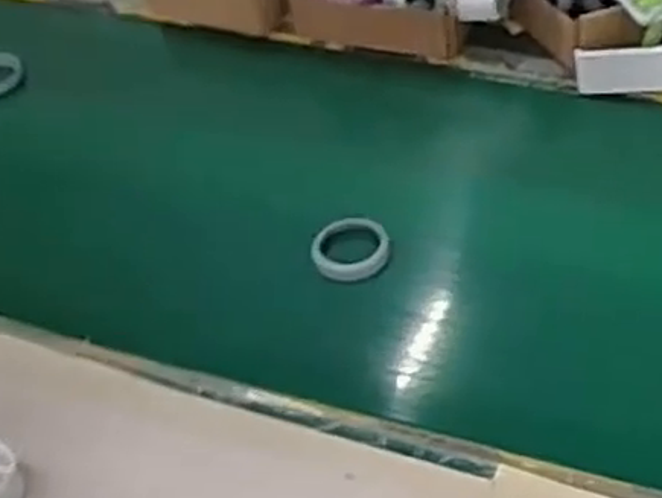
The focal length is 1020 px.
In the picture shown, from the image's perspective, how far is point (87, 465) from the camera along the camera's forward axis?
0.682m

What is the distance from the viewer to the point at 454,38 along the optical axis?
0.981 m

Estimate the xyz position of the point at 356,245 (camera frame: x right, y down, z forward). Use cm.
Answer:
(2.2, -0.2, 81.0)

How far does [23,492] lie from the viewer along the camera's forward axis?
26.52 inches

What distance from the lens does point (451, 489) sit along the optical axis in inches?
24.33

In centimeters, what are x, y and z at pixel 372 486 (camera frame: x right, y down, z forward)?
(2.5, 14.9, 63.3)

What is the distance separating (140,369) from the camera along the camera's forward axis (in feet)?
2.408

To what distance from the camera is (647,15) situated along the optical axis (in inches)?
34.61

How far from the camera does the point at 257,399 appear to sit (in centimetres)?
70.0

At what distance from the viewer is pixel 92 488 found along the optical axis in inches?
26.06

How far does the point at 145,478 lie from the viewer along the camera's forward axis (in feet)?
2.172
